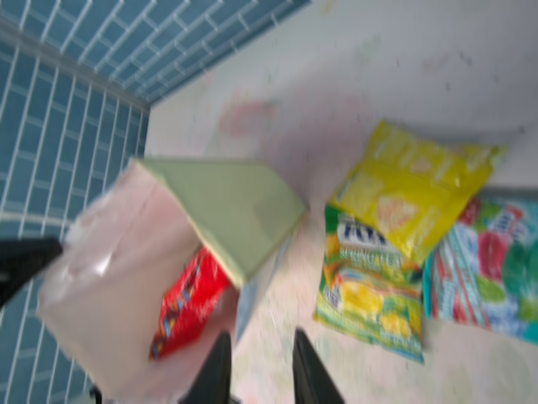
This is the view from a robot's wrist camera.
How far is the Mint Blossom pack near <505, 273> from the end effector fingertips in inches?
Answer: 10.2
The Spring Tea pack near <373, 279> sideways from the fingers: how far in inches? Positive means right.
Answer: 5.7
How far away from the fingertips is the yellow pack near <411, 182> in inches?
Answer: 9.9
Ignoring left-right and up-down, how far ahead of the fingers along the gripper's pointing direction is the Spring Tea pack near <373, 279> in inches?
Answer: 5.9
